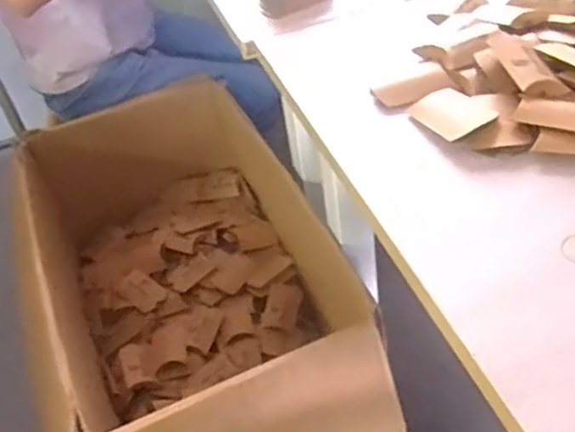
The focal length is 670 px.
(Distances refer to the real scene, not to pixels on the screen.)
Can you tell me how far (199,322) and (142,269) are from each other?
0.594 feet

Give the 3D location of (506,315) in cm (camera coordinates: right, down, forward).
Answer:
(16.0, 7.2, 47.6)

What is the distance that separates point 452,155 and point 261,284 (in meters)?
0.69

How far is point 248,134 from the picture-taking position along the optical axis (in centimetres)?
133.5

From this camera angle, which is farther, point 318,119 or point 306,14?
point 306,14

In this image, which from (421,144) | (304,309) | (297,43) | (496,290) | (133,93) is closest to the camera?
(496,290)

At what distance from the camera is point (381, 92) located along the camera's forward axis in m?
0.68

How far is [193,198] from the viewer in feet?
4.54

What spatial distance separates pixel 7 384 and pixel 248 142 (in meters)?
0.69

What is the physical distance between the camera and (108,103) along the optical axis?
1.32 metres

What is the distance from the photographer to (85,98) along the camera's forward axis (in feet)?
4.29

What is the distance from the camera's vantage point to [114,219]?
1.37 metres

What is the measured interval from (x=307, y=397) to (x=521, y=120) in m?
0.43

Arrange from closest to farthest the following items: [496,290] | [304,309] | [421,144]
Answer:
1. [496,290]
2. [421,144]
3. [304,309]

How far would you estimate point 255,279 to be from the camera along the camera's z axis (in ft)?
4.04

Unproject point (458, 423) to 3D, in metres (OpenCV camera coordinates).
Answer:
(0.294, 0.359, 1.126)

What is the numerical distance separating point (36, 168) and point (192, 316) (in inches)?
15.35

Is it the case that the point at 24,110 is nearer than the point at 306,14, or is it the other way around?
the point at 306,14

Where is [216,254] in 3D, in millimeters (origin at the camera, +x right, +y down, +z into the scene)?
(-129, 71, 1257)

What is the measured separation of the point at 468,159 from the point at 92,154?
86.1 centimetres

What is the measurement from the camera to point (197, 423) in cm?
78.2

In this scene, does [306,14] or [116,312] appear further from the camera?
[116,312]

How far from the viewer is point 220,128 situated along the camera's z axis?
1325 mm
